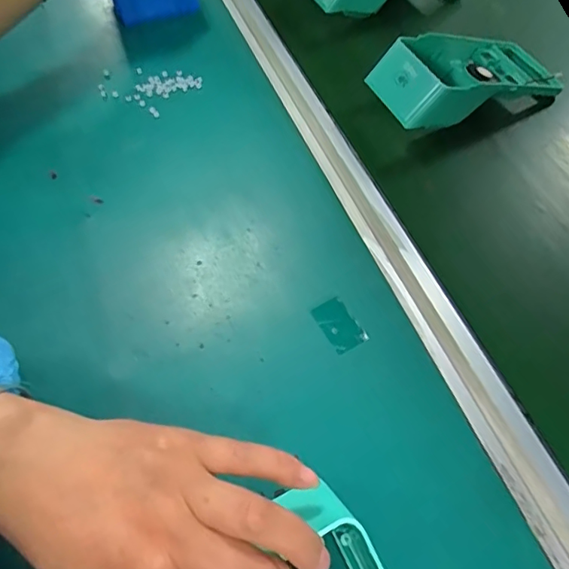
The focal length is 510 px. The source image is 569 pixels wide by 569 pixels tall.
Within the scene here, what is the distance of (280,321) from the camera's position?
1.181 ft

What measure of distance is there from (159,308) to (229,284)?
0.170 feet

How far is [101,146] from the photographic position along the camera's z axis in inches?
17.79

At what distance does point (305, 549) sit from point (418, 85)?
37.2cm

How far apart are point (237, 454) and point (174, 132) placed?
32.3 cm

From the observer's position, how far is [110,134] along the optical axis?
0.463m

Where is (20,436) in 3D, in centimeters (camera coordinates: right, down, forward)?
(-12.0, 6.9, 23.5)

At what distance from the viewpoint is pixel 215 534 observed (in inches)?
8.50

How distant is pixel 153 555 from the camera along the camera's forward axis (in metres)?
0.210

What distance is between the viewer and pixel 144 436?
0.244 metres

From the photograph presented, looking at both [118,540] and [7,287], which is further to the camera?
[7,287]

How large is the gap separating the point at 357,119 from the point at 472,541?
35.6cm

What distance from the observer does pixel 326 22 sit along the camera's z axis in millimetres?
545

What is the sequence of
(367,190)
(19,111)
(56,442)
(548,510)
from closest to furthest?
(56,442)
(548,510)
(367,190)
(19,111)

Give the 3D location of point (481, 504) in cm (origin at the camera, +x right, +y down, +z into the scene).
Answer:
(11.4, 12.8, 30.2)

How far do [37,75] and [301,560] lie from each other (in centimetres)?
48.1

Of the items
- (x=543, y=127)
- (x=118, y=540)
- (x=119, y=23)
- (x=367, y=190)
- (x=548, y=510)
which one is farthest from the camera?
(x=543, y=127)

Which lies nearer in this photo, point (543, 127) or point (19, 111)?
point (19, 111)

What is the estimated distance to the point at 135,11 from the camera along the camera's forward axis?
1.753 ft

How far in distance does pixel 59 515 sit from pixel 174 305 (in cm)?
16.7

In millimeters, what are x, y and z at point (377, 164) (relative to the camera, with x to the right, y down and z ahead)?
(81, -105, 446)

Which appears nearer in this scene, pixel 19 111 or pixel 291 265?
pixel 291 265

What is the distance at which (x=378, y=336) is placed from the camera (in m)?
0.356
